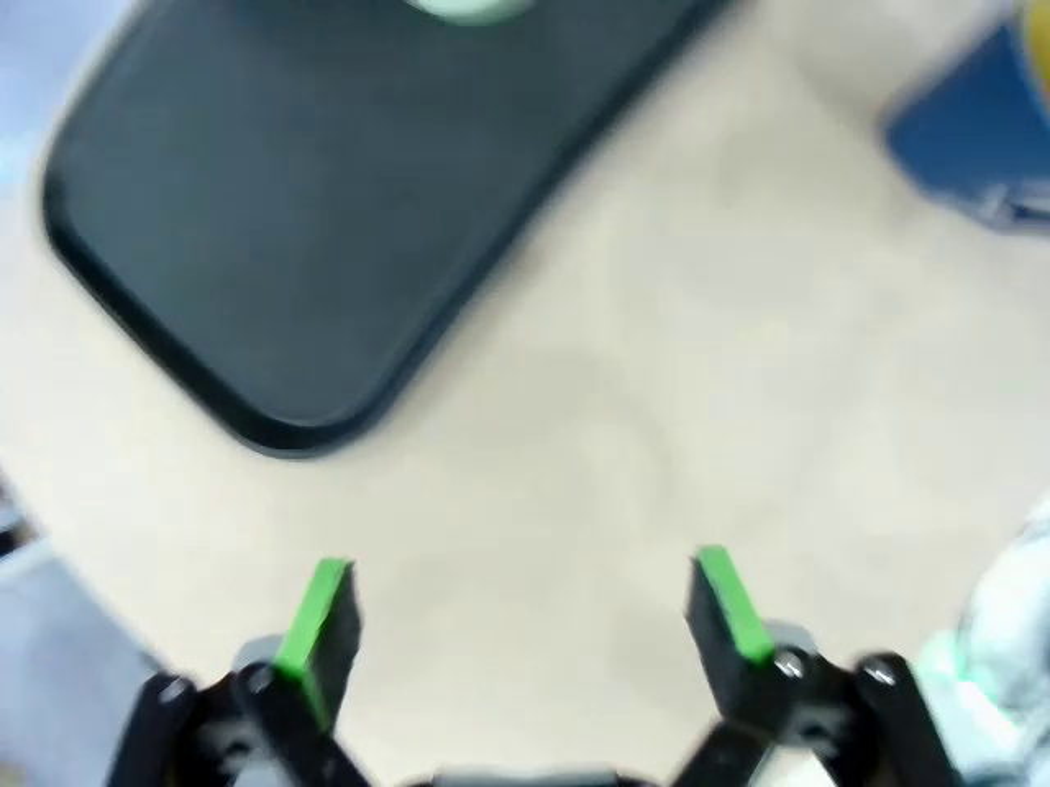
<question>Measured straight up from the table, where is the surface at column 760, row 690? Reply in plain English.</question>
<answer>Its height is 166 mm.</answer>
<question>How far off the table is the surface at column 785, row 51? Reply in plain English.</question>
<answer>Its height is 0 mm.</answer>
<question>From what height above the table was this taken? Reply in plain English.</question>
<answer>The camera is at 248 mm.</answer>
